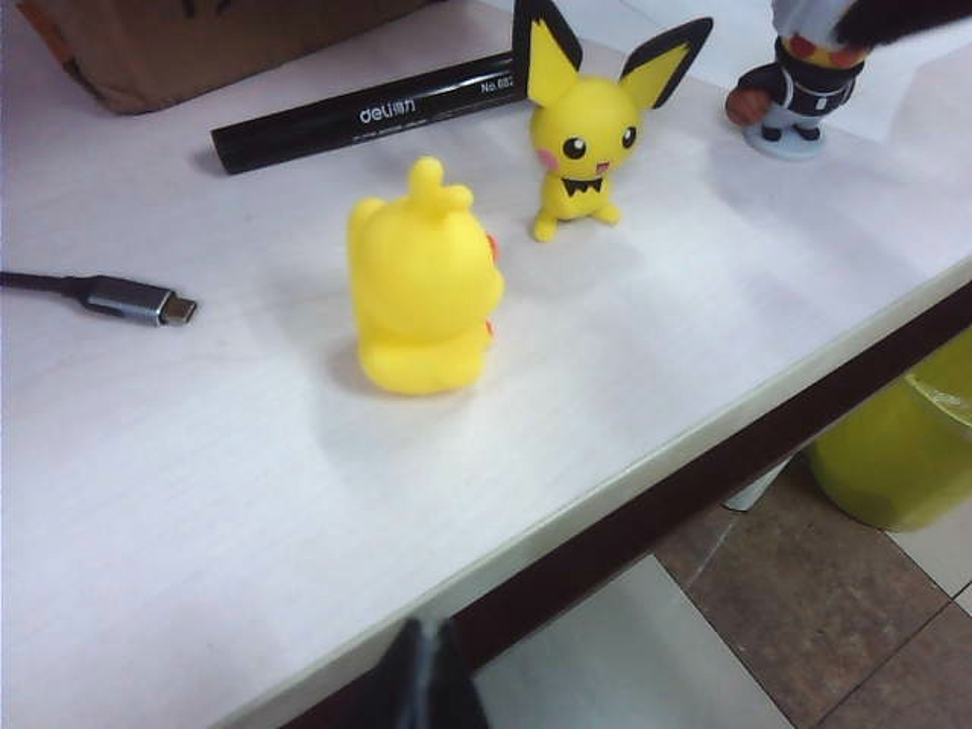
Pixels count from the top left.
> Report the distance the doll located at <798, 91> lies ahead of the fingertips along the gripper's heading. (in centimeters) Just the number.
19.3
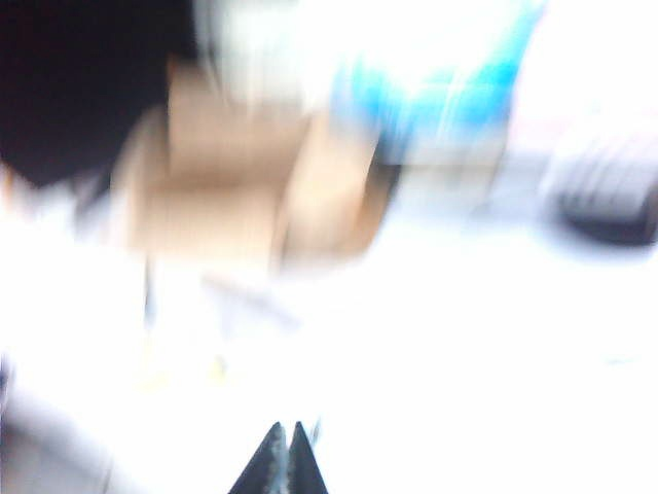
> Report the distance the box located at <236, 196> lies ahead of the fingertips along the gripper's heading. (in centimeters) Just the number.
27.7
